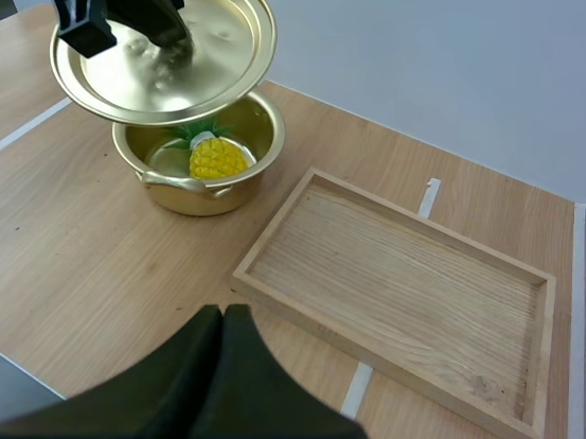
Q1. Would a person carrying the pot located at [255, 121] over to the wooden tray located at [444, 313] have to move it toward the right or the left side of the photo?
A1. right

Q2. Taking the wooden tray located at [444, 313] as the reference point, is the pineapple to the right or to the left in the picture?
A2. left

